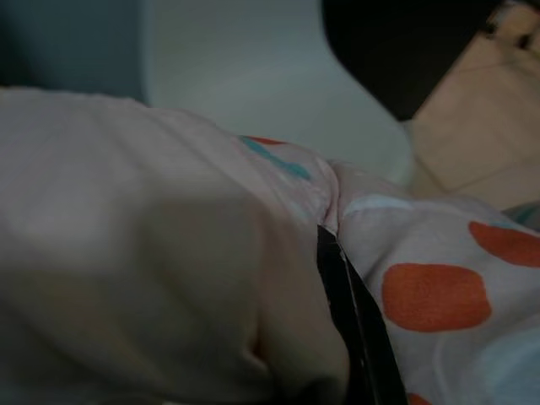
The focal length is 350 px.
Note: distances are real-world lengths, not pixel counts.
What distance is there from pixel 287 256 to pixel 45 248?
0.047 meters

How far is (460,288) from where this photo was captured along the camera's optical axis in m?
0.084

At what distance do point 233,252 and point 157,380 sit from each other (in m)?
0.026

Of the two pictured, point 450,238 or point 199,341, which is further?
point 450,238

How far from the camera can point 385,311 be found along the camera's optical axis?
0.262 feet

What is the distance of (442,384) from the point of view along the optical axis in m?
0.069

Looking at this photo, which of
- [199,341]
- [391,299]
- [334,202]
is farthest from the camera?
[334,202]

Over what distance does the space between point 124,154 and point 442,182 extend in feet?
3.450

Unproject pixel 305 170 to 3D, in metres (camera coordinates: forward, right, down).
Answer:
(0.123, 0.011, -0.011)

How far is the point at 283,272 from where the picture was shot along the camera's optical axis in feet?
0.215

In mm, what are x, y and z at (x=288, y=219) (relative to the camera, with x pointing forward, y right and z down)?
(79, 4, 4)

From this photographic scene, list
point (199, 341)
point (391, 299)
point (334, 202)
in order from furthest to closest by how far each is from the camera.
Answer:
point (334, 202), point (391, 299), point (199, 341)

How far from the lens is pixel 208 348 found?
6.0cm

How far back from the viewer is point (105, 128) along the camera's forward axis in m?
0.074

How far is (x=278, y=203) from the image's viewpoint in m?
0.080

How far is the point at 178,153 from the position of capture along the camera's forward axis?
0.074 m

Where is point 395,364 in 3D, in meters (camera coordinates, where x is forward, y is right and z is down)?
(0.065, 0.023, 0.031)

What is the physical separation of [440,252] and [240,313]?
61 millimetres

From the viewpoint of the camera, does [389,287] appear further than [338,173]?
No

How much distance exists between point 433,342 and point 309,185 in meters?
0.059

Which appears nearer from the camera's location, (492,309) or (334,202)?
(492,309)

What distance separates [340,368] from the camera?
0.198 feet

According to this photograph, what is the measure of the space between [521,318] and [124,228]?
8.9 cm
